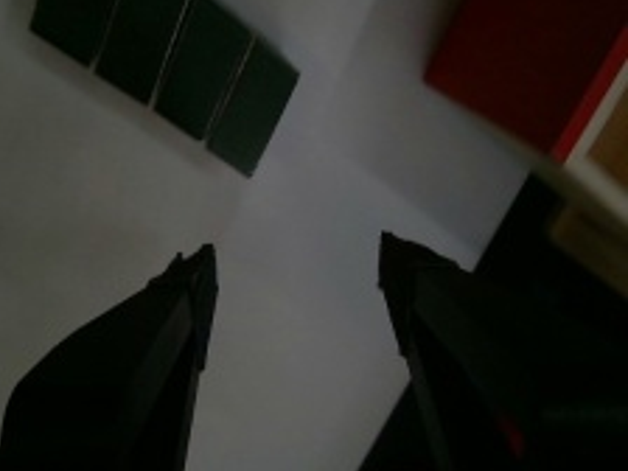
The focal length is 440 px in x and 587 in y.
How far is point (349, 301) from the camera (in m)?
0.257
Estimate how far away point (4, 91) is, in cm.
19.6
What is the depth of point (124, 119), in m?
0.208
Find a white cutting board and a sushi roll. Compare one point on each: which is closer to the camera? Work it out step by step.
White cutting board: at (335, 158), depth ~ 22.9 cm
Sushi roll: at (169, 63), depth ~ 18.3 cm
Depths: 18.3 < 22.9
Answer: sushi roll
